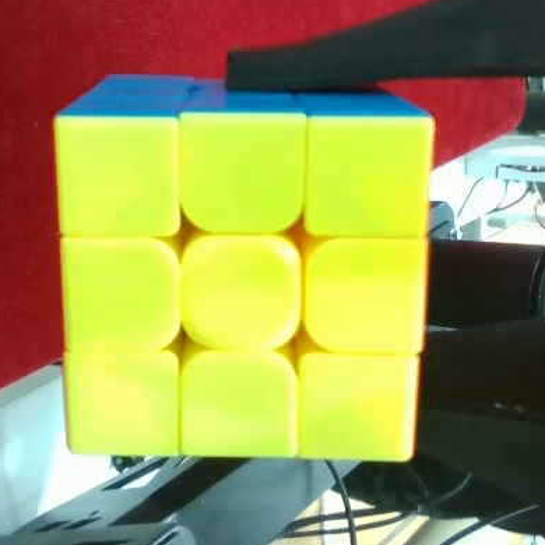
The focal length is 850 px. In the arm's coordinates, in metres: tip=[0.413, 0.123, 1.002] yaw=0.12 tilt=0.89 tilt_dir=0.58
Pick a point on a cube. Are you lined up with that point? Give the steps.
Cube: at (119, 280)
Going straight down, the gripper lands at: (246, 430)
Gap right in the image ≈ -0.015 m
Gap up in the image ≈ 0.023 m
Image right, in the arm's axes = (cos(yaw), sin(yaw)) = (cos(0.12), sin(0.12)) = (0.993, 0.120)
Image up, in the arm's axes = (-sin(yaw), cos(yaw)) = (-0.120, 0.993)
Move = gap right × image right + gap up × image up = -0.015 × (0.993, 0.120) + 0.023 × (-0.120, 0.993) = (-0.018, 0.021) m
Goal = tip + move = (0.413, 0.123) + (-0.018, 0.021) = (0.395, 0.144) m
Distance to move = √((-0.018)² + 0.021²) = 0.028 m
Lined up (within 0.02 m)? 0.028 ≥ 0.02, so no
